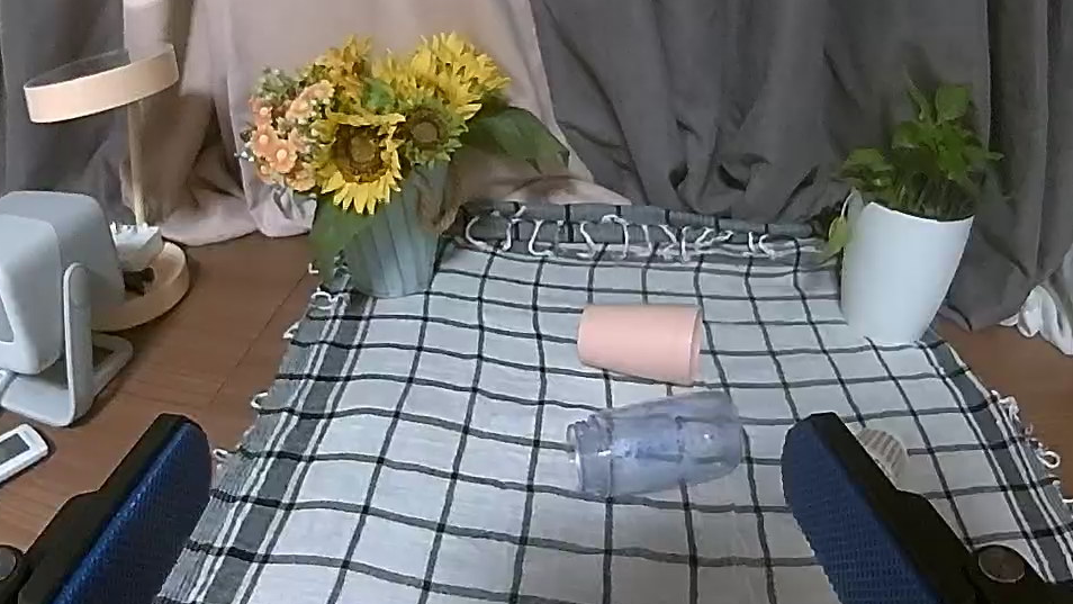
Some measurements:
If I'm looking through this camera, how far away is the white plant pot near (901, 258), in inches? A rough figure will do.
It's roughly 23in from the lens.
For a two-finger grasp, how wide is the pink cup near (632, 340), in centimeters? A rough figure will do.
I'd say 7cm.
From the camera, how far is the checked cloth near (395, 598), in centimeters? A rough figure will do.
It's roughly 40cm from the lens.
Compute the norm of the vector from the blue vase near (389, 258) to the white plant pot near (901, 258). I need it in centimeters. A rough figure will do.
I'd say 53cm.
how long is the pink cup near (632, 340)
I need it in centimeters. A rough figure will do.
11cm.
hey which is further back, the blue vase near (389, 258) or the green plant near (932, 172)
The blue vase, I'd say.
